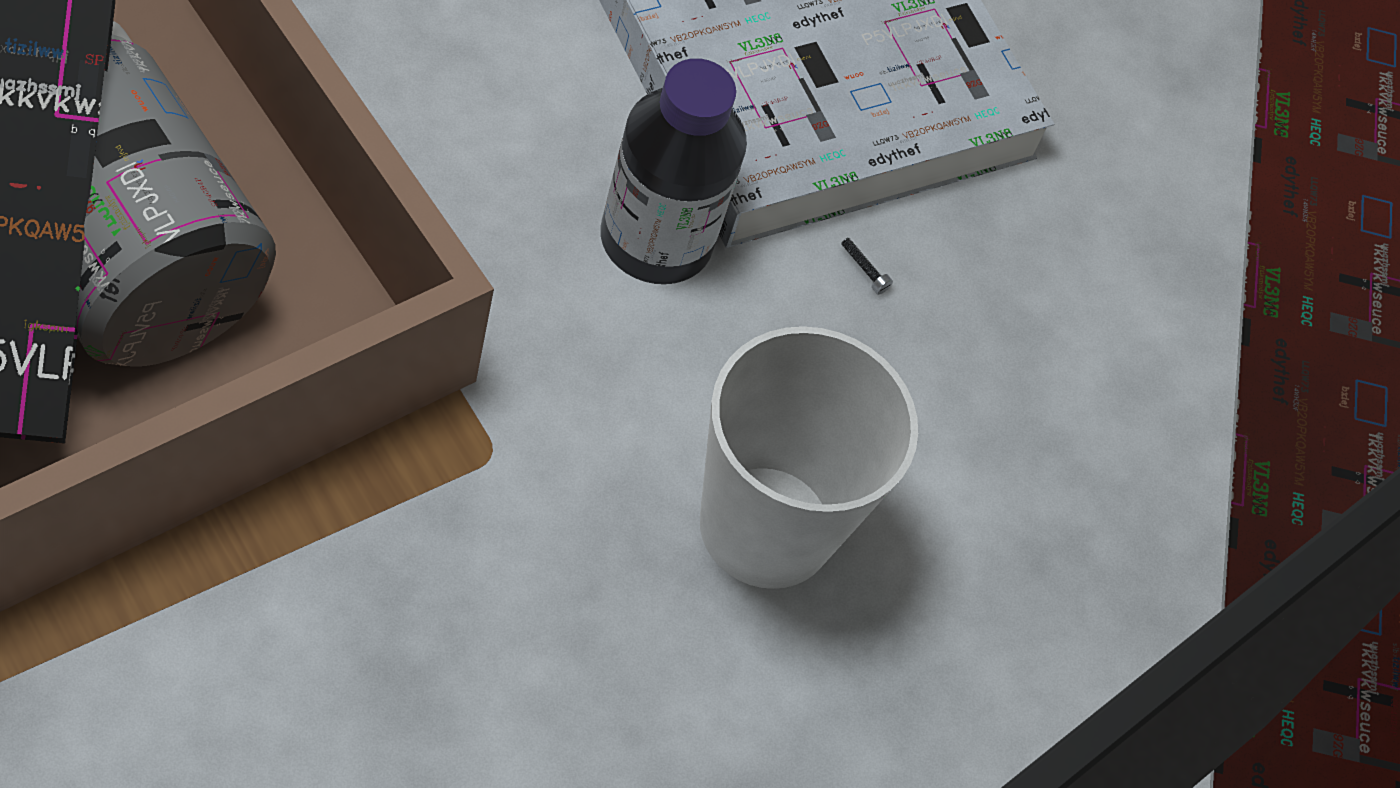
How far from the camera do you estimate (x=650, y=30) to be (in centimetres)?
111.2

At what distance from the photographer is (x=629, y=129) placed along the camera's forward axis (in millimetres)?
1019

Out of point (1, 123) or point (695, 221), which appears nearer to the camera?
point (1, 123)

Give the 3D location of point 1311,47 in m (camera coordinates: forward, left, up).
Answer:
(2.271, -0.574, 0.325)

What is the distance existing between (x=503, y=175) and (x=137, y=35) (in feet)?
0.580

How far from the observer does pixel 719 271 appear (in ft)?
3.566

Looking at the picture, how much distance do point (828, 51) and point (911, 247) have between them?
0.100 meters

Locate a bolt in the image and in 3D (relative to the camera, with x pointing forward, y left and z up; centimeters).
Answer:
(868, 267), at (109.5, -7.6, 5.7)

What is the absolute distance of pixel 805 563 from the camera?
0.985 m

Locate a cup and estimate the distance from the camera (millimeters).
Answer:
(801, 447), 1021 millimeters

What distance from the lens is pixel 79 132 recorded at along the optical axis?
3.120 feet

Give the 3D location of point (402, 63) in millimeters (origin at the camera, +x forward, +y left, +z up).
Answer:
(1113, 137, 152)

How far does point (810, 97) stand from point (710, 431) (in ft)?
0.744

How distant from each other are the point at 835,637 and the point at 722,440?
12.2cm

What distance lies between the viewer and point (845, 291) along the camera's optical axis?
109.4cm

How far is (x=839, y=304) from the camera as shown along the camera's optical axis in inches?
42.89

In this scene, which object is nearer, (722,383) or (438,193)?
(722,383)

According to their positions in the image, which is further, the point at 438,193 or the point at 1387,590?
the point at 438,193

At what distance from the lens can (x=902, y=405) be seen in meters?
0.958
